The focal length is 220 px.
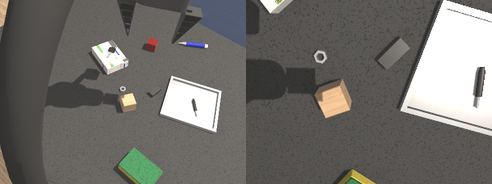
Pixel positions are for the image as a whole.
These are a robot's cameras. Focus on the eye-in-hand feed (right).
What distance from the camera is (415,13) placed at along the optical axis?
29.4cm

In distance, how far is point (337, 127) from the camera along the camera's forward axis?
34.6 cm

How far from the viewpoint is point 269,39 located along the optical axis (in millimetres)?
302

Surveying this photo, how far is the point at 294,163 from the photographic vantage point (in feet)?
1.211

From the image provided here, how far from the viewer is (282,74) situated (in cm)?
31.8

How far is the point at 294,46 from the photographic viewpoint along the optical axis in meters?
0.306

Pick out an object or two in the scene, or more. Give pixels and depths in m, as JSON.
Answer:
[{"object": "nut", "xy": [317, 58], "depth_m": 0.305}, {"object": "tray", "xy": [461, 60], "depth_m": 0.310}, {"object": "cube", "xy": [333, 98], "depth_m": 0.291}, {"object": "plug", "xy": [480, 85], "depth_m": 0.312}, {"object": "block", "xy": [393, 53], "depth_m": 0.298}]

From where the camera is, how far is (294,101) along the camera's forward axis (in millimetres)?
332

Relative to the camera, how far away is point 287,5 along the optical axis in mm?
289
